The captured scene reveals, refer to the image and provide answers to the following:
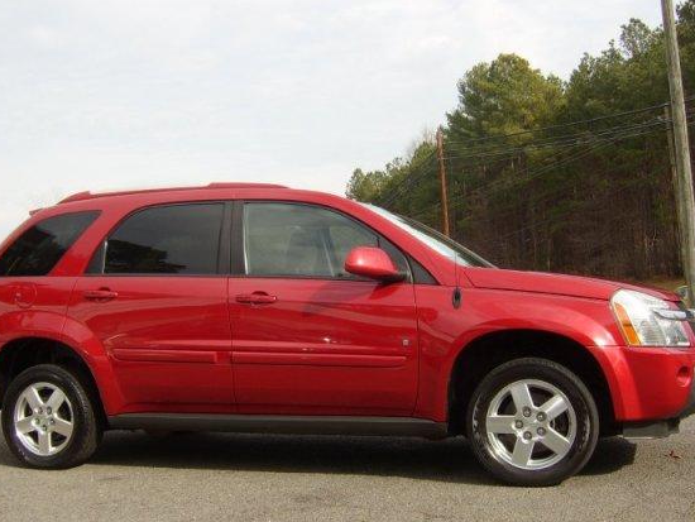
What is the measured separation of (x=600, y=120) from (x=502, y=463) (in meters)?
49.3

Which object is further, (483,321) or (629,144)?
(629,144)

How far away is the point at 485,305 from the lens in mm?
4704

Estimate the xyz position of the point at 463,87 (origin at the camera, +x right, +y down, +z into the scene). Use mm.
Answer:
(8626, -12923, 62267)

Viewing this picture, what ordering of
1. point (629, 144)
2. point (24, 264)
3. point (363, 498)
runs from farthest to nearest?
point (629, 144)
point (24, 264)
point (363, 498)

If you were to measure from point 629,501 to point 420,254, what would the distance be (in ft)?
5.76

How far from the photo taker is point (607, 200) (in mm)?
55379

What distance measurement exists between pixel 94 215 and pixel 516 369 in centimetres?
296

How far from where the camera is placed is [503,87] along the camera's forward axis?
59096 millimetres

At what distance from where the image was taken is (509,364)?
15.3 feet

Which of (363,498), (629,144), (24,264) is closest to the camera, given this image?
(363,498)

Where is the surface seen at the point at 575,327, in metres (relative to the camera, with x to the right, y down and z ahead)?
(1.24, 0.36, 4.56)

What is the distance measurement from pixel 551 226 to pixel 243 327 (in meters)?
56.2

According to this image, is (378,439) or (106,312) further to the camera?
(378,439)

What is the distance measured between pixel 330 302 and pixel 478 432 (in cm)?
112

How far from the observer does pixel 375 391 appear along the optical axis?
480 centimetres

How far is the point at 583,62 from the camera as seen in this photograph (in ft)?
183

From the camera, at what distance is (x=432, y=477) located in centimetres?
500

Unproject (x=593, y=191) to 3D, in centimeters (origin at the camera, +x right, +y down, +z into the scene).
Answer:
(1622, -459, 5523)

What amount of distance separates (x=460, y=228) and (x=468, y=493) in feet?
211

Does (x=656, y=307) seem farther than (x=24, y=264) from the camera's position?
No

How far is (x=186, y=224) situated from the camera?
5355 millimetres

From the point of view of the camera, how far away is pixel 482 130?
59.4m
